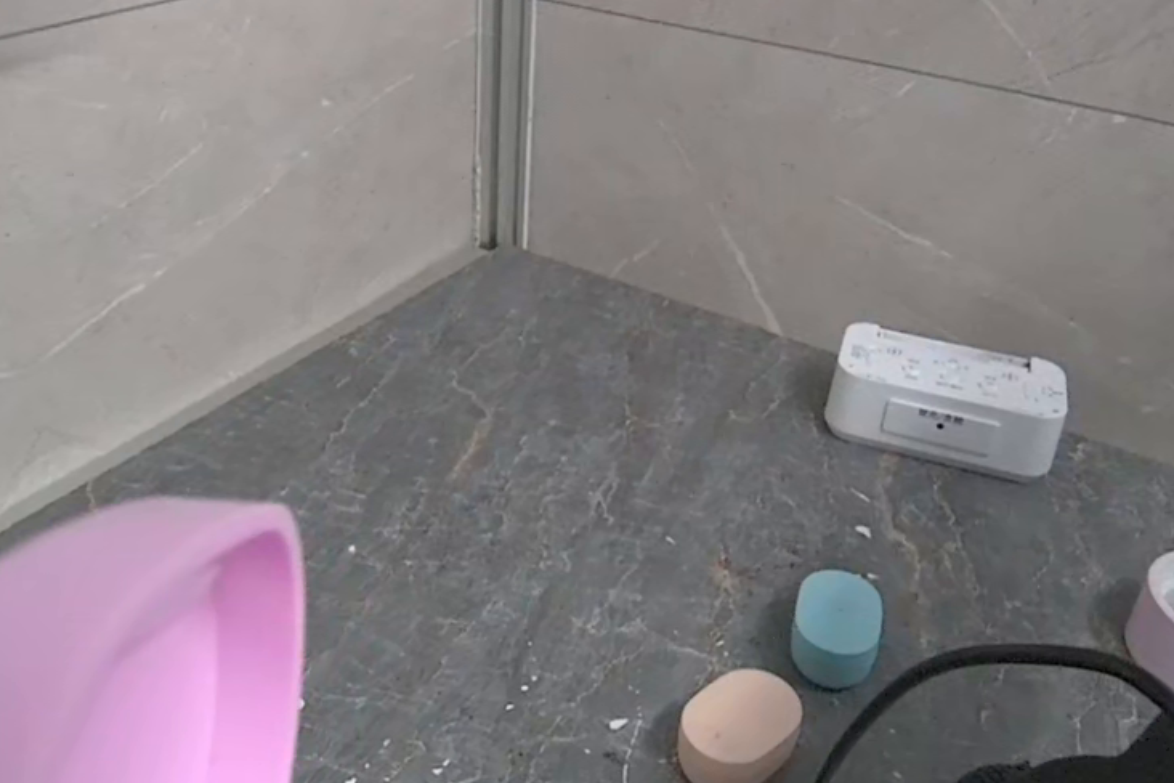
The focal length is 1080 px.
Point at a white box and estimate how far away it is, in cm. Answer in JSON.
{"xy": [939, 400], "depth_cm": 66.1}
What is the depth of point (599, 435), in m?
0.68
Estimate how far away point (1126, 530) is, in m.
0.63
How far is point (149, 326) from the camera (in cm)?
67.6
